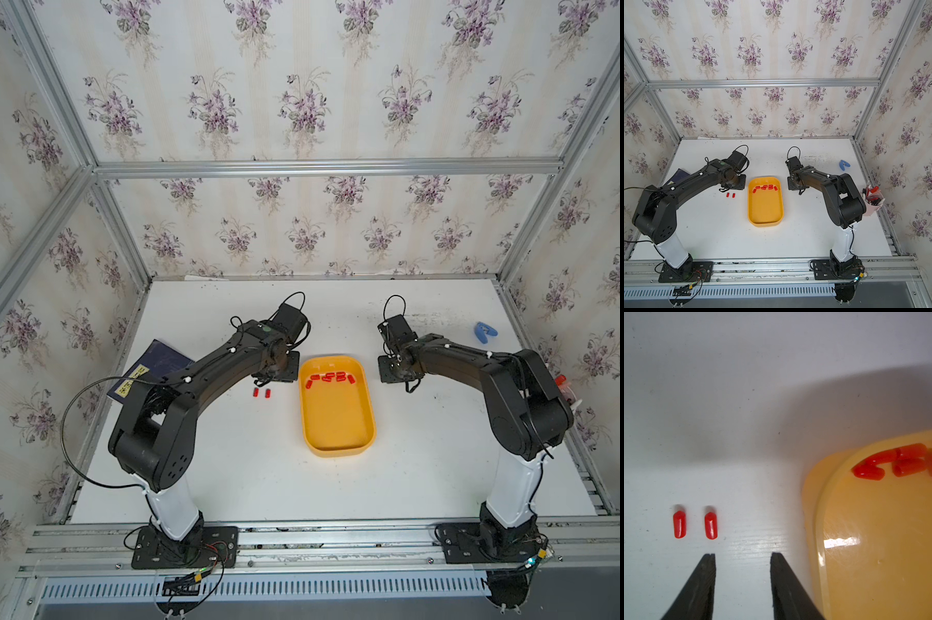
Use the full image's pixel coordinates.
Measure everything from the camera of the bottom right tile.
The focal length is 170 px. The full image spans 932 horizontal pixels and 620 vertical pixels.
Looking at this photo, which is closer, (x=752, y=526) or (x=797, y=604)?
(x=797, y=604)

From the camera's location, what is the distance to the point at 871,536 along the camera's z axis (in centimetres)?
19.4

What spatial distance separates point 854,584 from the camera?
198 millimetres

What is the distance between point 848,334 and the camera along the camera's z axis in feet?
0.552

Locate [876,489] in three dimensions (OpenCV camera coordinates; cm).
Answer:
(9.1, 2.1, 18.8)

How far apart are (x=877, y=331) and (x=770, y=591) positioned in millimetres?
256

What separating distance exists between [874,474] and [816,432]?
6.2 centimetres

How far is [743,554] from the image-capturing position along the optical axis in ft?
0.578

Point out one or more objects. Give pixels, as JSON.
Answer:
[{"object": "box wall", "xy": [817, 525]}]

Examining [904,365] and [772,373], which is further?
[904,365]

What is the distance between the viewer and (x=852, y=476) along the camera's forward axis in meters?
0.183

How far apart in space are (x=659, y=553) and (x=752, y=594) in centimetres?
10.7

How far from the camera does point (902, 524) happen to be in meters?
0.197

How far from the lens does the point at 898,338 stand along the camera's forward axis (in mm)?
177

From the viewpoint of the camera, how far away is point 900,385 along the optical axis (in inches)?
7.18

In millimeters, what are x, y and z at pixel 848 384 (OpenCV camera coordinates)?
(62, -70, 174)

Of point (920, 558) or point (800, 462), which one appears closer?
point (800, 462)

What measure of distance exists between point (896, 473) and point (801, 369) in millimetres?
127
